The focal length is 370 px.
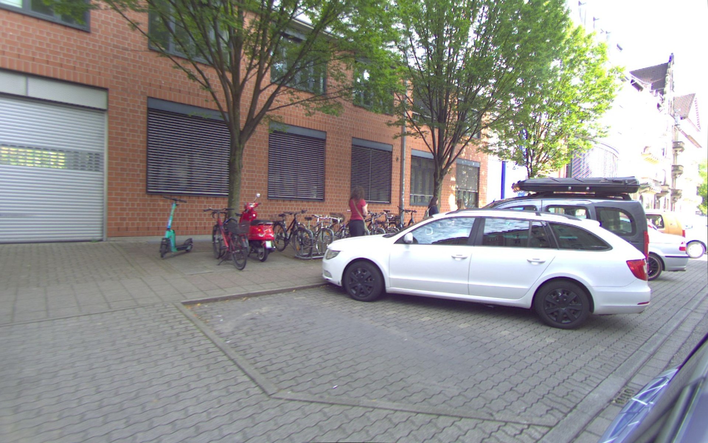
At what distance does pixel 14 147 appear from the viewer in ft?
27.4

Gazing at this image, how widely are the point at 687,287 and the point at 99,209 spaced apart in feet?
44.8

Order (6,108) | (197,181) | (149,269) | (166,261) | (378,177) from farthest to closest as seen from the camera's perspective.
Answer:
(378,177) → (197,181) → (6,108) → (166,261) → (149,269)

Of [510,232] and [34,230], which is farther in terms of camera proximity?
[34,230]

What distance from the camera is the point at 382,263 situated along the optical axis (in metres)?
5.58

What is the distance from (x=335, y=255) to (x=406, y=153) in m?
11.4

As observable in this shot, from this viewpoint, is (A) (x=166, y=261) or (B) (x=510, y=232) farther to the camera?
(A) (x=166, y=261)

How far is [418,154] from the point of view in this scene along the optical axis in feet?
56.8

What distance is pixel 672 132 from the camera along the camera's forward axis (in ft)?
163

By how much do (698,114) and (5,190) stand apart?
97908mm

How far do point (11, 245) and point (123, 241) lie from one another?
6.91ft

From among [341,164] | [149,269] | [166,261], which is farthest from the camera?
[341,164]

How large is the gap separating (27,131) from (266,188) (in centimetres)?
607

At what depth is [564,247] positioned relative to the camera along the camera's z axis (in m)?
4.85

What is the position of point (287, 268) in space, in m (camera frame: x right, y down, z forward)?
(-1.25, 1.00, 7.36)

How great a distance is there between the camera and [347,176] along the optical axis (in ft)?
47.3

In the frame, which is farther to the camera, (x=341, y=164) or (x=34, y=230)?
(x=341, y=164)

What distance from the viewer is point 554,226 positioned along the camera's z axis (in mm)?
4943

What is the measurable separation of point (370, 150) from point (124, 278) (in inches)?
434

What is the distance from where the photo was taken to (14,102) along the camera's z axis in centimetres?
833

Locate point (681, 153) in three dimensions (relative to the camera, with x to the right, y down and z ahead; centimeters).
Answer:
(5450, -1007, 6000)

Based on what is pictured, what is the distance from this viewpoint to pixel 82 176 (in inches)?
361

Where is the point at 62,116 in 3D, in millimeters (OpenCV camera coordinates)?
(-6956, -2351, 8872)
